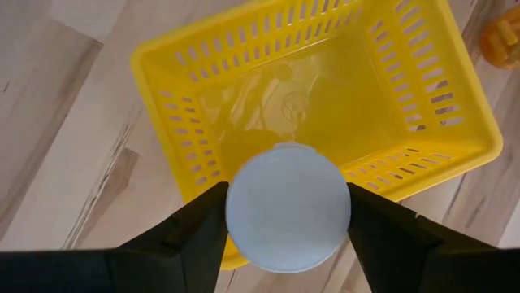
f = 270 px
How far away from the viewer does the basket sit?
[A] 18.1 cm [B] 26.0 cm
[A]
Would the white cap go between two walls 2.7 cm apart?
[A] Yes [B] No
[B]
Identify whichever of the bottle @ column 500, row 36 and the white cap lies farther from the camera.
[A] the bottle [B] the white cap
[A]
